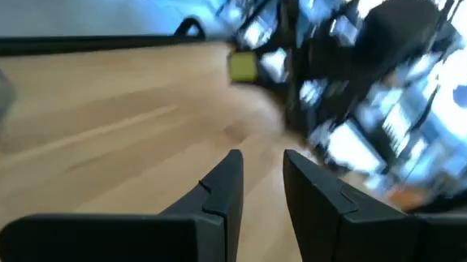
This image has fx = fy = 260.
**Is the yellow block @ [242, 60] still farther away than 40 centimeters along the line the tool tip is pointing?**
no

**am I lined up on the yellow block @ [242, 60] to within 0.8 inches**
yes

